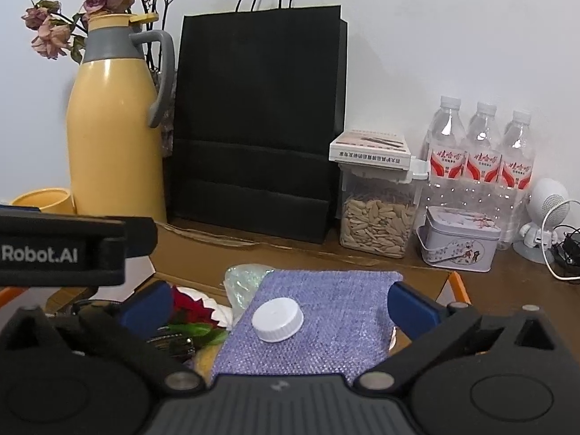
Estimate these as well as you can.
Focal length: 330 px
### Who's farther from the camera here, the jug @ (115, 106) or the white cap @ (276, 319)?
The jug

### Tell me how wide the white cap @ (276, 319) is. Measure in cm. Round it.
Approx. 3 cm

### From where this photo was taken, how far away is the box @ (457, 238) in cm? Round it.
Approx. 39 cm

